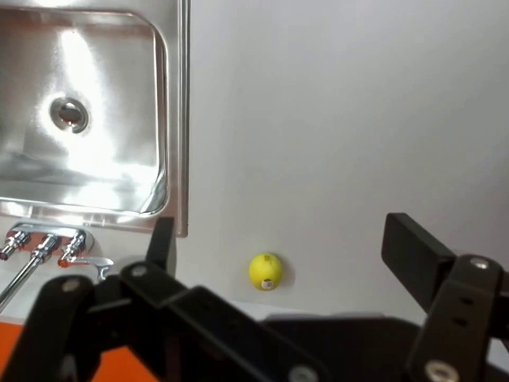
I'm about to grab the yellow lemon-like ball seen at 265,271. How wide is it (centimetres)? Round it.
5 centimetres

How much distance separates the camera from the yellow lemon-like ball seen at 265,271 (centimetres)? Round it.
61 centimetres

